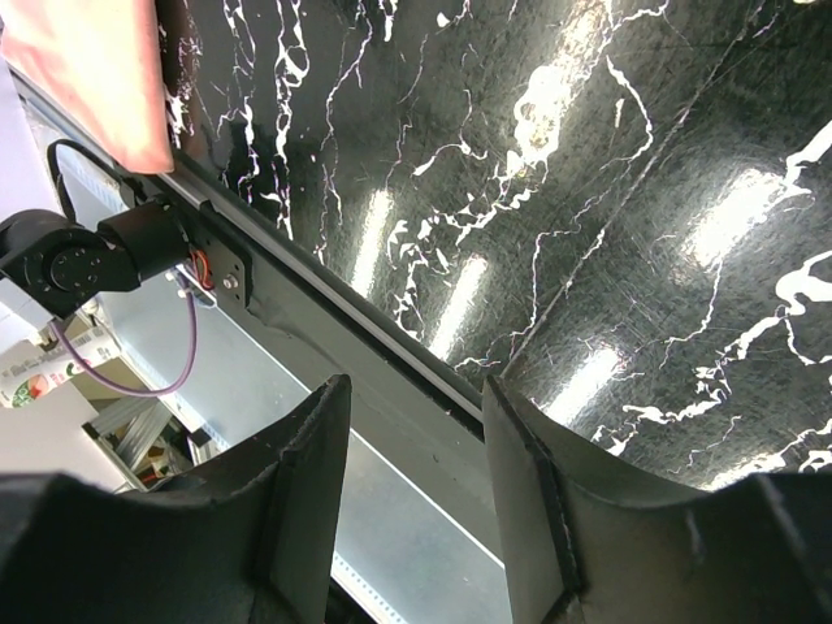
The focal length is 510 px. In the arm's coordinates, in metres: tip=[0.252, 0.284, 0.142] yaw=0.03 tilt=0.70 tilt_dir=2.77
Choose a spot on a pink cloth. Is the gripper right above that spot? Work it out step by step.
Pink cloth: pixel (87, 51)
Where the gripper would land: (594, 225)
Gap right in the image ~ -0.386 m
Gap up in the image ~ 0.049 m
Image right, in the arm's axes = (cos(yaw), sin(yaw)) = (cos(0.03), sin(0.03)) = (1.000, 0.030)
Image up, in the arm's axes = (-sin(yaw), cos(yaw)) = (-0.030, 1.000)
Move = gap right * image right + gap up * image up = -0.386 * (1.000, 0.030) + 0.049 * (-0.030, 1.000) = (-0.387, 0.037) m
Goal = tip + move = (0.252, 0.284) + (-0.387, 0.037) = (-0.135, 0.321) m
Length of the move = sqrt((-0.387)**2 + 0.037**2) = 0.389 m
Lined up (within 0.02 m)? 0.389 >= 0.02, so no
